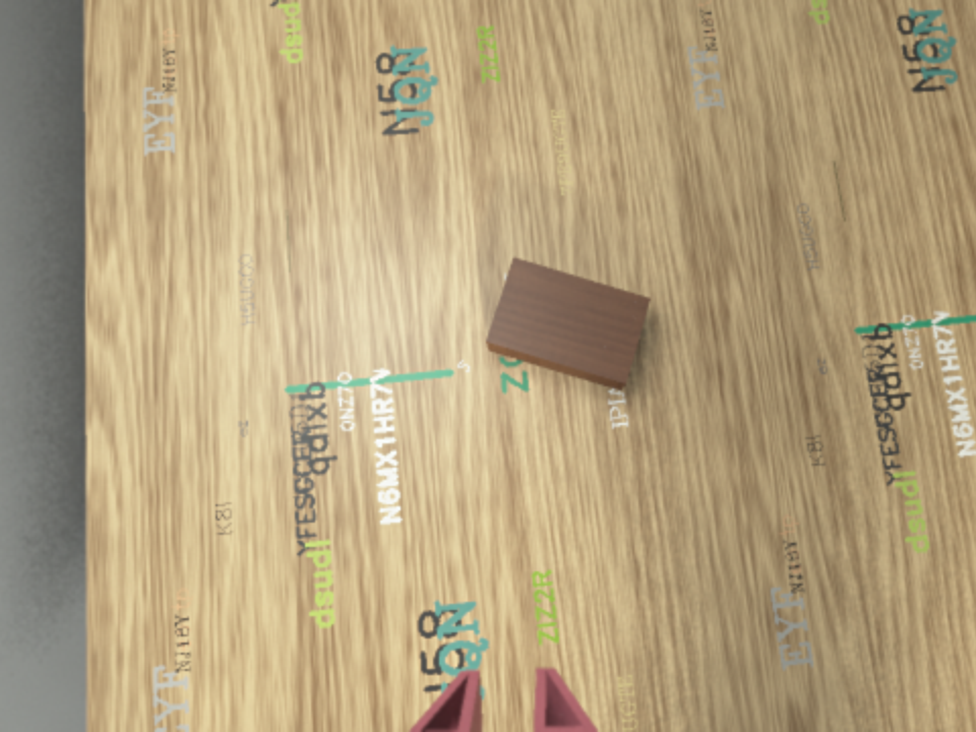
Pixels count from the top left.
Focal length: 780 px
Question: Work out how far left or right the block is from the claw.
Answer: 1.4 cm right

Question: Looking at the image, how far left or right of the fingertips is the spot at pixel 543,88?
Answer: 0.3 cm right

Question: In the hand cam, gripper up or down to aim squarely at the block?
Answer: Up

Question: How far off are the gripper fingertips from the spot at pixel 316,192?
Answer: 32.8 cm

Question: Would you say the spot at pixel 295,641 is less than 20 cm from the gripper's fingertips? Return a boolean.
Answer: False

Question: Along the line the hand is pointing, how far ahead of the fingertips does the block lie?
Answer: 24.8 cm

